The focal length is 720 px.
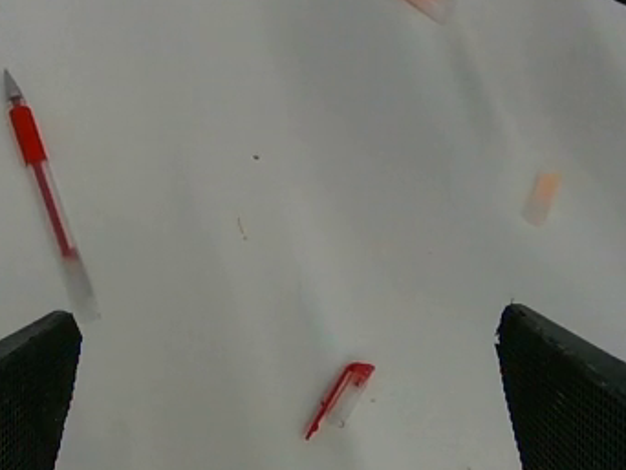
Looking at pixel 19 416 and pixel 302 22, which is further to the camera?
pixel 302 22

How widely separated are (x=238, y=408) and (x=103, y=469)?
65 millimetres

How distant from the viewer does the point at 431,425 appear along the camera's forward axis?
0.36 meters

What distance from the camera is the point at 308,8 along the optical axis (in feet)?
1.49

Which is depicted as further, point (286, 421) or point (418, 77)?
point (418, 77)

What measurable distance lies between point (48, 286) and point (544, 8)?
0.42m

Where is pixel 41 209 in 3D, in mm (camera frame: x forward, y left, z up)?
(333, 128, 12)

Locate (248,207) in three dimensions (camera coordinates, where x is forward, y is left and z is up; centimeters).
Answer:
(37.6, 3.4, 1.4)

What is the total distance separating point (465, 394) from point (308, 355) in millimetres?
89

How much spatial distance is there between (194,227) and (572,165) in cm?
26.7

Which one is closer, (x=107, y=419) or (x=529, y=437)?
(x=529, y=437)

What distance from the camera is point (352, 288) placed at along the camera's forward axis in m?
0.38

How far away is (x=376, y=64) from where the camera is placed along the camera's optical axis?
455mm

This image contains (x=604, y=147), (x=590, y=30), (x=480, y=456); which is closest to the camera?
(x=480, y=456)

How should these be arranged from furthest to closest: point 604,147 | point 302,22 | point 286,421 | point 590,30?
point 590,30, point 604,147, point 302,22, point 286,421

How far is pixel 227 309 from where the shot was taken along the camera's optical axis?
13.68 inches

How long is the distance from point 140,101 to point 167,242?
0.270 feet

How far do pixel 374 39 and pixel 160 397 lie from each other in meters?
0.27

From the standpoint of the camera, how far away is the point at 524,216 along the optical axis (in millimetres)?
447

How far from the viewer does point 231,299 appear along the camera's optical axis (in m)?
0.35

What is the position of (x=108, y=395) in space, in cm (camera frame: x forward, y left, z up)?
(30.9, 8.9, -7.0)

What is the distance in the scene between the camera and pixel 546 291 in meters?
0.43

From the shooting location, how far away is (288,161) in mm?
398
